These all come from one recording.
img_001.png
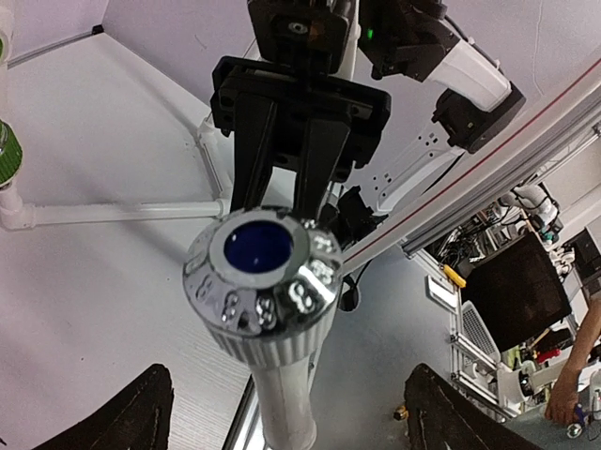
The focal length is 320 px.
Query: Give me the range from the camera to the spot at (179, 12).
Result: 59.9 cm
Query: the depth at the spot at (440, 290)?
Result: 84.1 cm
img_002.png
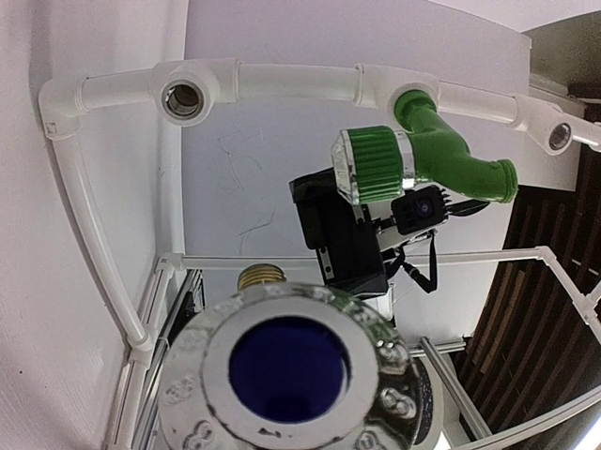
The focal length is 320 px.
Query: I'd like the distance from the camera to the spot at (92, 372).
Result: 28.9 cm
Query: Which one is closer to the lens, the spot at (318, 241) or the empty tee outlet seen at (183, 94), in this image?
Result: The empty tee outlet seen at (183, 94)
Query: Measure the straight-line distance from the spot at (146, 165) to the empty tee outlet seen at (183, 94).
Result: 34.5 cm
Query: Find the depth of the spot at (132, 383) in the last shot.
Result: 36.1 cm
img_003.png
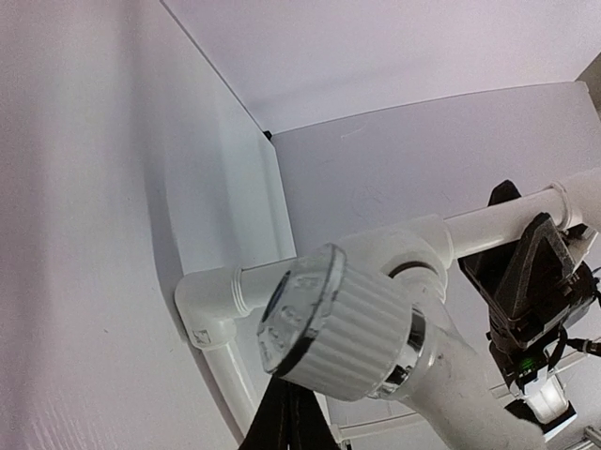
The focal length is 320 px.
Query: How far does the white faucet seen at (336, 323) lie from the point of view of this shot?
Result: 7.5 cm
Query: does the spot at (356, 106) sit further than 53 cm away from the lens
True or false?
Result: True
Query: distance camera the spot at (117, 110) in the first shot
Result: 53.3 cm
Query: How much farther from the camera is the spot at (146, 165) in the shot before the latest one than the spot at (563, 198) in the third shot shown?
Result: 33.5 cm
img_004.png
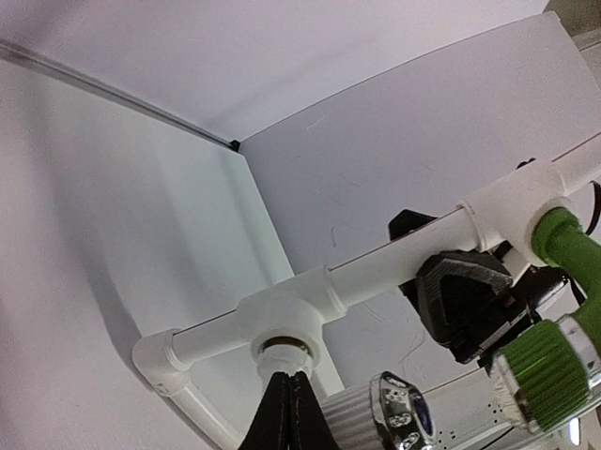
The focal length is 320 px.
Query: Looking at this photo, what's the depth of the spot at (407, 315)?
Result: 67.6 cm
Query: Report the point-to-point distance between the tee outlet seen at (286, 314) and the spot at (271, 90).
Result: 52.5 cm
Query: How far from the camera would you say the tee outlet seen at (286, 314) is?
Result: 16.3 cm
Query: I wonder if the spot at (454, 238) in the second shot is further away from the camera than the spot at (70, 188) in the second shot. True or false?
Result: True
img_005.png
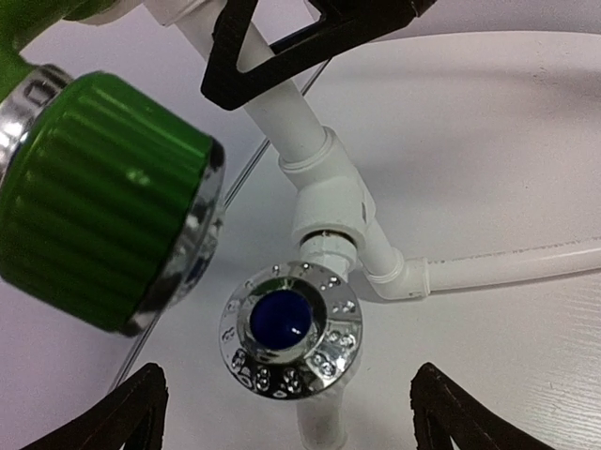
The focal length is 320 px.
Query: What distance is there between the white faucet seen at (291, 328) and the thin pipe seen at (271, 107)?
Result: 9.3 cm
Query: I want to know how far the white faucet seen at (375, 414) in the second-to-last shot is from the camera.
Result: 7.9 cm
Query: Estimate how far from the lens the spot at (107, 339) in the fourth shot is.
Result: 20.6 cm
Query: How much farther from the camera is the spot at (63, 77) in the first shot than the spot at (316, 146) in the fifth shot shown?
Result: 33.9 cm
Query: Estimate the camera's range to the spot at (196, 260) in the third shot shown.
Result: 24.8 cm
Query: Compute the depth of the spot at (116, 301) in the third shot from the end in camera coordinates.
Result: 14.5 cm
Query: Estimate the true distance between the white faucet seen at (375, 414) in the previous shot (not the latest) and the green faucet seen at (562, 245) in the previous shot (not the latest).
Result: 10.6 cm
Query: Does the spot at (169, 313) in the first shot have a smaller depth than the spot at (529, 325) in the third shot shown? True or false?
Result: False
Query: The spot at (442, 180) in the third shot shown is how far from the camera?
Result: 69.1 cm
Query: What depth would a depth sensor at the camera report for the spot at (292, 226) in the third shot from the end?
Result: 73.4 cm
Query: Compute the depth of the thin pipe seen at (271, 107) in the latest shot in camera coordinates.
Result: 13.0 cm
